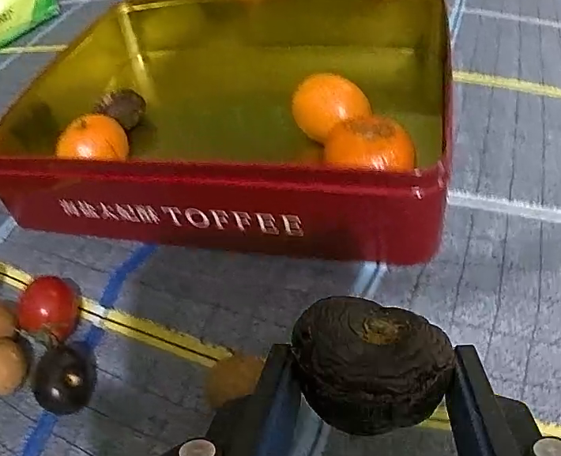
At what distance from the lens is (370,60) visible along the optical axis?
30.3cm

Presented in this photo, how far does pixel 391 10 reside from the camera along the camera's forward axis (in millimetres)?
285

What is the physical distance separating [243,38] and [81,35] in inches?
4.53

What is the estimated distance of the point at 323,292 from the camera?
0.631 feet

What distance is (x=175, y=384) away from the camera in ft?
0.58

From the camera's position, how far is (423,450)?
0.14 m

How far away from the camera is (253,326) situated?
18.7cm

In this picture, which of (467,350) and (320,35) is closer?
(467,350)

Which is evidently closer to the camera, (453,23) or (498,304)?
(498,304)

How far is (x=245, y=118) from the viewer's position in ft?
0.92

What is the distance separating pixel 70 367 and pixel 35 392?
0.02 m

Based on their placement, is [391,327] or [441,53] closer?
[391,327]

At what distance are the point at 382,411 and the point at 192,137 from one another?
0.696ft

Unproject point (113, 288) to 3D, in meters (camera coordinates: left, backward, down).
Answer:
(0.076, -0.210, 0.027)

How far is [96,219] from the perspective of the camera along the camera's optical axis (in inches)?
8.76

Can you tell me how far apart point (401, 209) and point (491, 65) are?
0.18 meters

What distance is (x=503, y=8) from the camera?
347 mm

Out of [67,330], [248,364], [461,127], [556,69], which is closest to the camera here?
[248,364]

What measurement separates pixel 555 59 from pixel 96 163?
299 mm

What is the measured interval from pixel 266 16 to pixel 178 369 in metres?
0.24

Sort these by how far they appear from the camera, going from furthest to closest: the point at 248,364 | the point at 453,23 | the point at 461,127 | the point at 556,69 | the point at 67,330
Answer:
the point at 453,23 → the point at 556,69 → the point at 461,127 → the point at 67,330 → the point at 248,364

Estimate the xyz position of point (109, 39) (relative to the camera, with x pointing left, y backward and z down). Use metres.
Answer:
(0.129, -0.321, -0.135)

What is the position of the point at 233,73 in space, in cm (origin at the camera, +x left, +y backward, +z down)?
(3.4, -31.6, -10.3)
